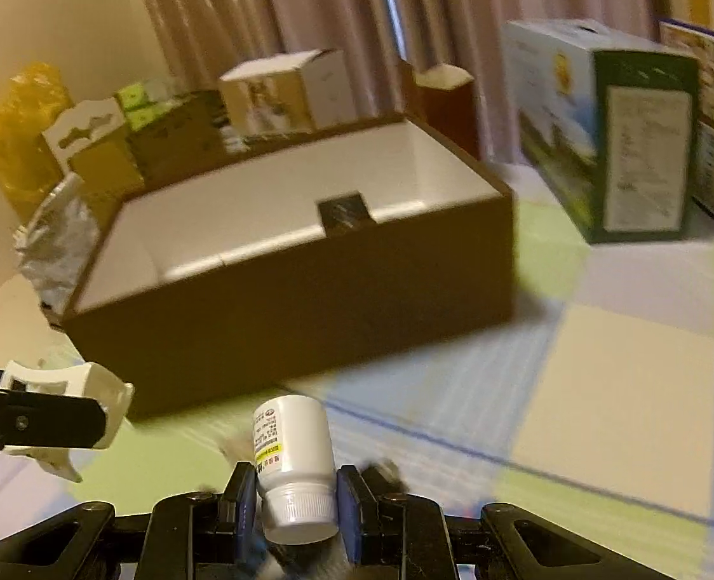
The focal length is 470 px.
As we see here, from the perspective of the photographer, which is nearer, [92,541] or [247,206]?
[92,541]

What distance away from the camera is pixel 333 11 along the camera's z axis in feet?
4.52

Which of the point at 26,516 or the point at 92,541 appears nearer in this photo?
the point at 92,541

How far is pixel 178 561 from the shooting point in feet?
0.20

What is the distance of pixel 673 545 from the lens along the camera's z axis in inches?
7.98

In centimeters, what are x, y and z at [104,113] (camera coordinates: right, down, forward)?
(-82.3, -63.4, 137.5)

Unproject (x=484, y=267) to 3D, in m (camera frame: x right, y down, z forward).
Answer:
(0.093, -0.018, 0.341)

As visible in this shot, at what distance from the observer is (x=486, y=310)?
14.32 inches

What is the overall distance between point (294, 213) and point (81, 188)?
0.83 metres

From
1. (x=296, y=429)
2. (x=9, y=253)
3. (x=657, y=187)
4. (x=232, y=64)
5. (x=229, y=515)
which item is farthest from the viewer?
(x=232, y=64)

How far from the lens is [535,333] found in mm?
363

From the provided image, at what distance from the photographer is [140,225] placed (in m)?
0.51

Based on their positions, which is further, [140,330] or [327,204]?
[327,204]

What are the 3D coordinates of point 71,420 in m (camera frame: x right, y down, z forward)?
(-0.096, 0.042, 0.134)

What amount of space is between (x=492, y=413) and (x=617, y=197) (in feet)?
0.85

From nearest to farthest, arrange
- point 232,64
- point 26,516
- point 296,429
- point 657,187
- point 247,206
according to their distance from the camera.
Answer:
point 296,429 → point 26,516 → point 657,187 → point 247,206 → point 232,64

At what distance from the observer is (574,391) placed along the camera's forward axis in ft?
1.02

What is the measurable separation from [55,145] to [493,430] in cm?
147.6

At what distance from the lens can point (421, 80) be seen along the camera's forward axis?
488 millimetres

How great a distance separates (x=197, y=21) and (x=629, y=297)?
1.84 meters

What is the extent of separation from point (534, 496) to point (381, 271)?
6.96 inches

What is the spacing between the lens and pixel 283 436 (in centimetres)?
13.1

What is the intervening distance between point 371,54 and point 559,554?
1.55 m
